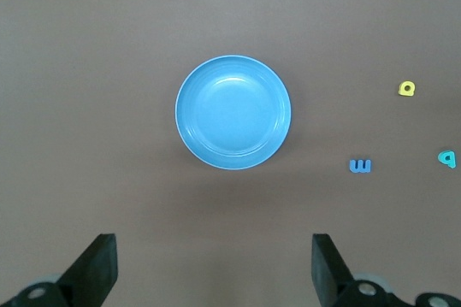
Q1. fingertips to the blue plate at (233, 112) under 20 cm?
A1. nope

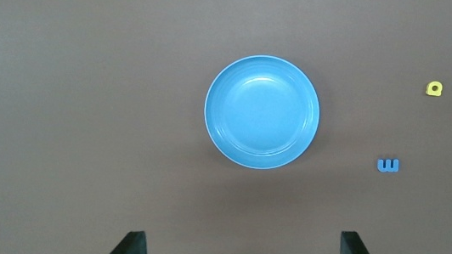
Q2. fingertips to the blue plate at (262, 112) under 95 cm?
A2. yep

